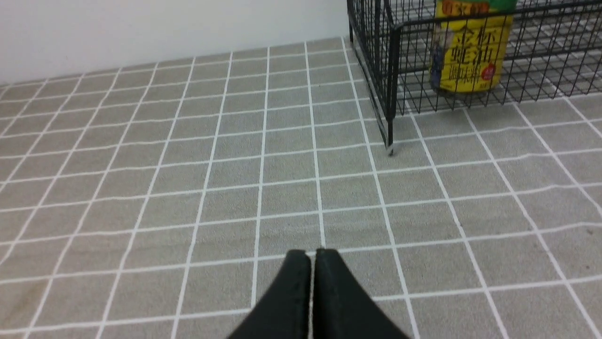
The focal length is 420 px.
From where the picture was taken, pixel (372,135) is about 39.5 cm away.
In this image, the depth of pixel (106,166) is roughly 39.4 cm.
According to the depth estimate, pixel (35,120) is 47.2 cm from the camera.
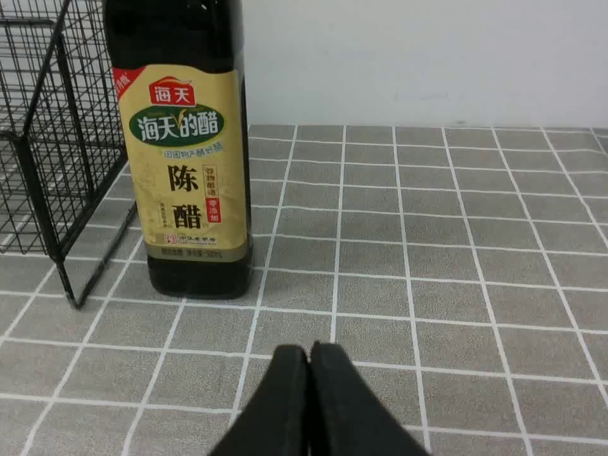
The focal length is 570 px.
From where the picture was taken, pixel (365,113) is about 58.0 cm away.
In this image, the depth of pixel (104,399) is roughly 28.5 cm.
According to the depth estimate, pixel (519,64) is 55.2 cm from the camera.
